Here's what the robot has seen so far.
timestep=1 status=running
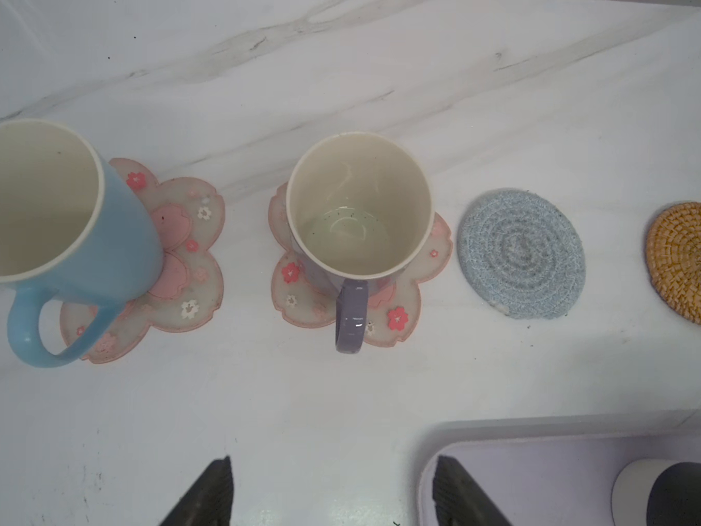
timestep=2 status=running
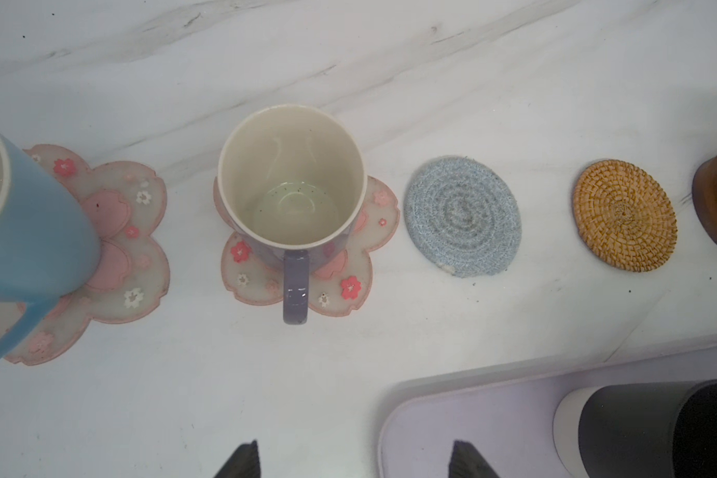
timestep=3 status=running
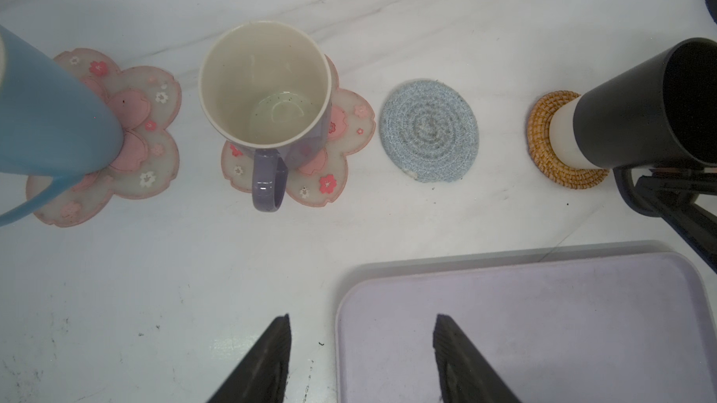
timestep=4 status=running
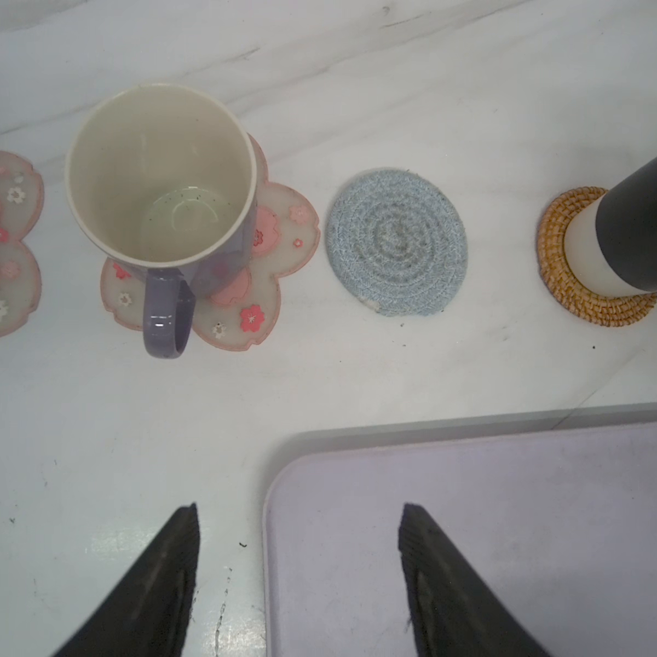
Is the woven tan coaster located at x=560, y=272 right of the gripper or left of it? With respect to the fingers, the woven tan coaster located at x=560, y=272 is located on the right.
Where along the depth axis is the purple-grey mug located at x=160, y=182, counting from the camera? Measured from the camera, the purple-grey mug located at x=160, y=182 is 243 millimeters away.
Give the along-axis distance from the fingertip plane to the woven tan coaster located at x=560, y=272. Looking down the gripper's axis, the fingertips are behind the woven tan coaster located at x=560, y=272 by 205 millimeters.
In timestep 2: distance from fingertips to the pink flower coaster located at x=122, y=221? The gap between the jaw tips and the pink flower coaster located at x=122, y=221 is about 263 millimeters.
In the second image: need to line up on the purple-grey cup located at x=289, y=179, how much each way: Lining up the fingers on the purple-grey cup located at x=289, y=179 means moving them 54 millimeters to the left and 19 millimeters up.
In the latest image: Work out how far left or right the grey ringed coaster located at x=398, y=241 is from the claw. The arm's lateral step to align the jaws with the grey ringed coaster located at x=398, y=241 is 71 millimeters to the right.
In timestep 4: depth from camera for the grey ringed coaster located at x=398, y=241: The distance between the lens and the grey ringed coaster located at x=398, y=241 is 271 millimeters.
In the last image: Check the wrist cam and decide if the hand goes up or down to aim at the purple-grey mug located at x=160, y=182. In image space, the end effector points at the purple-grey mug located at x=160, y=182 after moving up.
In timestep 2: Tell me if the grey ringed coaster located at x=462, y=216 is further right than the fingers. Yes
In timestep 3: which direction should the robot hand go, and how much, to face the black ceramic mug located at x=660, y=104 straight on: Lining the jaws up with the black ceramic mug located at x=660, y=104 requires a translation of 207 millimeters to the right and 51 millimeters up.
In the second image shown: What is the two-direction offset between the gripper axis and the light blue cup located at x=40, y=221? Aligning the claw with the light blue cup located at x=40, y=221 in the end effector's frame takes 167 millimeters to the left and 24 millimeters up.
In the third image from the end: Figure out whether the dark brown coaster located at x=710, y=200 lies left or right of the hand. To center on the dark brown coaster located at x=710, y=200, the arm must translate right.
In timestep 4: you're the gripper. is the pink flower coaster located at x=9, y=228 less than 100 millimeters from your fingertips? No
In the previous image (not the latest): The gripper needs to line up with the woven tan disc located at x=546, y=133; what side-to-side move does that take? The side-to-side move that centers the gripper on the woven tan disc located at x=546, y=133 is 202 millimeters to the right.
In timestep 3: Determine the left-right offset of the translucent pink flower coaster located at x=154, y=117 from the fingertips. Measured sideways from the fingers, the position of the translucent pink flower coaster located at x=154, y=117 is 198 millimeters to the left.
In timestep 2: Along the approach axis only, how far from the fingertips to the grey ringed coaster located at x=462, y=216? Depth-wise, along the approach, the grey ringed coaster located at x=462, y=216 lies in front of the fingers by 230 millimeters.
